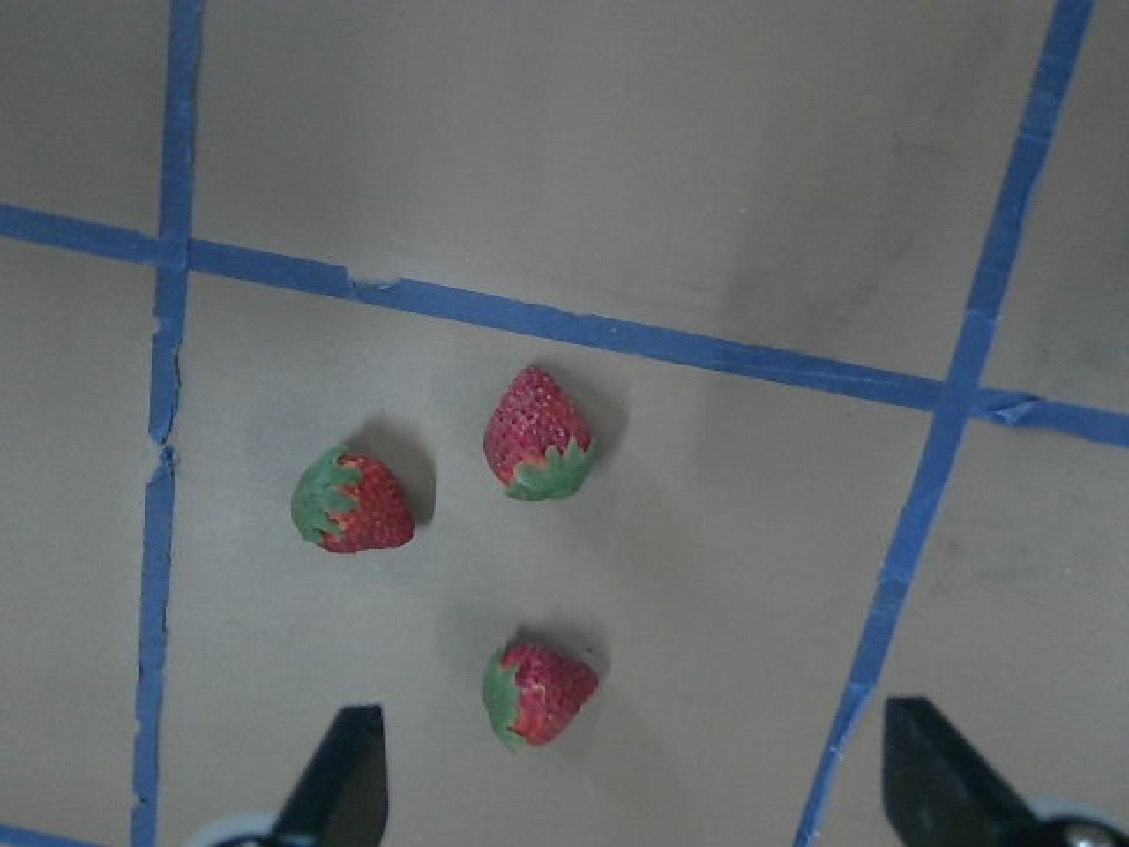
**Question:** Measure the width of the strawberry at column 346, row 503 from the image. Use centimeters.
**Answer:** 3.2 centimeters, roughly.

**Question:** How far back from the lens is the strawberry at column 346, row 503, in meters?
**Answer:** It's roughly 0.239 meters from the lens.

